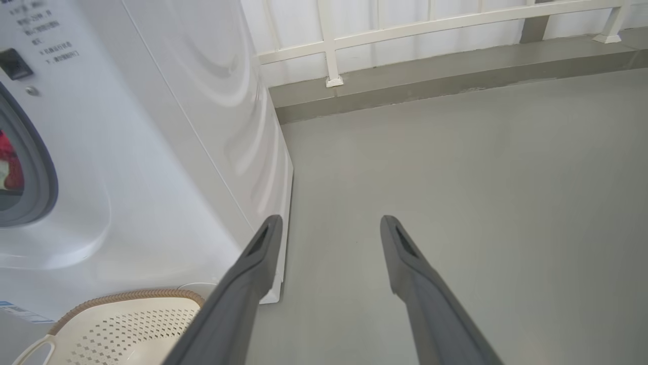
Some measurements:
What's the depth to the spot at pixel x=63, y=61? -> Estimated at 171 mm.
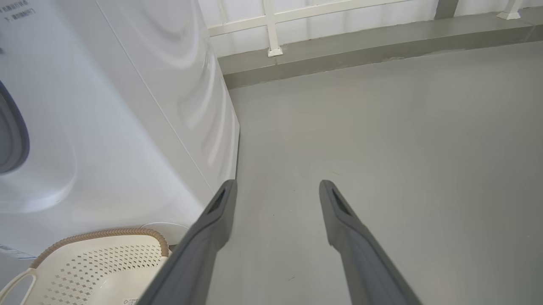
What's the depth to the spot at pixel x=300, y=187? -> Estimated at 533 mm.
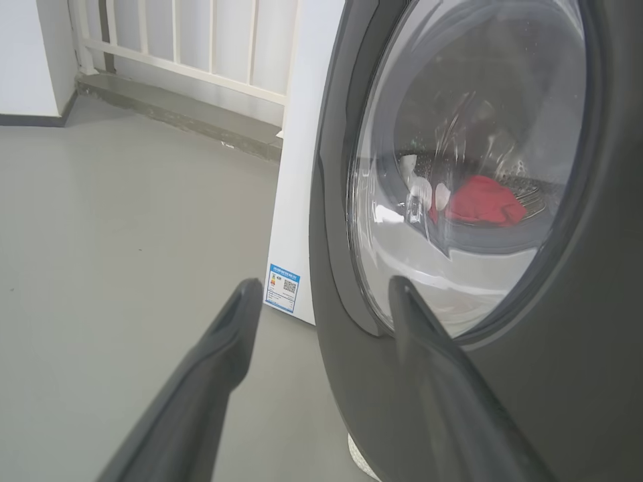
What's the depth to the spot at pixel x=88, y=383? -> Estimated at 520 mm.
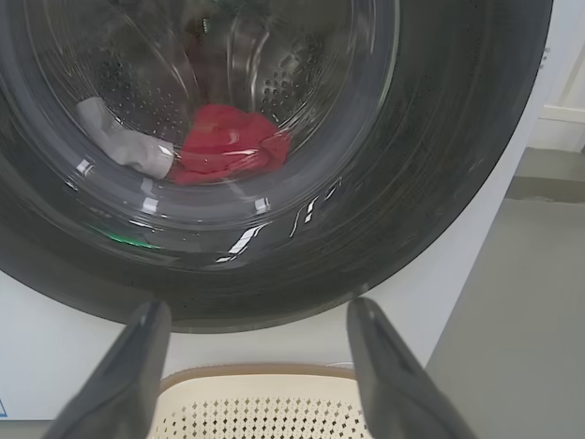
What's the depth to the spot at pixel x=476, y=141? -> Estimated at 365 mm.
